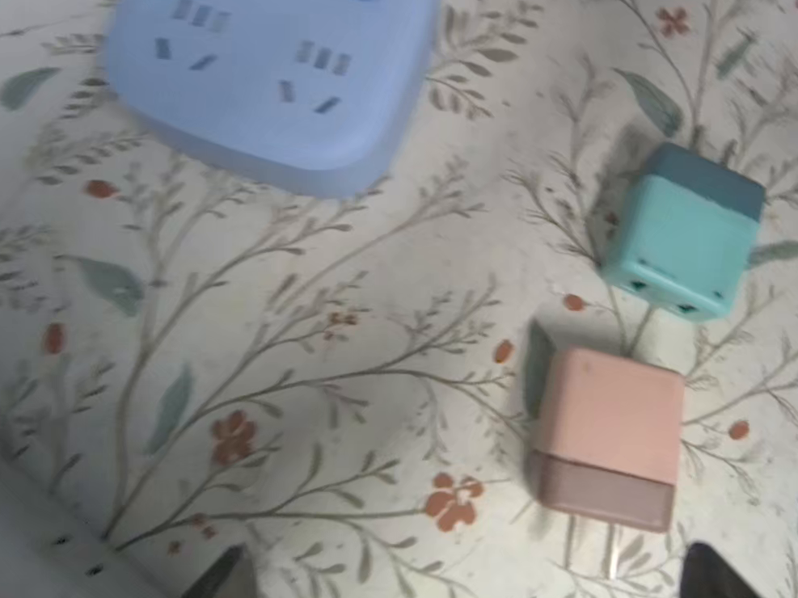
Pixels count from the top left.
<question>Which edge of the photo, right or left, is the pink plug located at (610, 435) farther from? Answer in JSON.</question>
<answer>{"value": "left"}</answer>
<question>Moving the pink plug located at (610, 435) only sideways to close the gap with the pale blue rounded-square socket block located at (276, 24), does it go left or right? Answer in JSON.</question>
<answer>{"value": "left"}</answer>
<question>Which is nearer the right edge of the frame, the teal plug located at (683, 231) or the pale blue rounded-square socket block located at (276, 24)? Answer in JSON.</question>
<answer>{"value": "the teal plug"}</answer>
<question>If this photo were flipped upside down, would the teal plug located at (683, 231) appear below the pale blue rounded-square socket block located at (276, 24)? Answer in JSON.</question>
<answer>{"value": "no"}</answer>
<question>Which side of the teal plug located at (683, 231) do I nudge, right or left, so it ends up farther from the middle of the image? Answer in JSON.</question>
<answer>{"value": "left"}</answer>
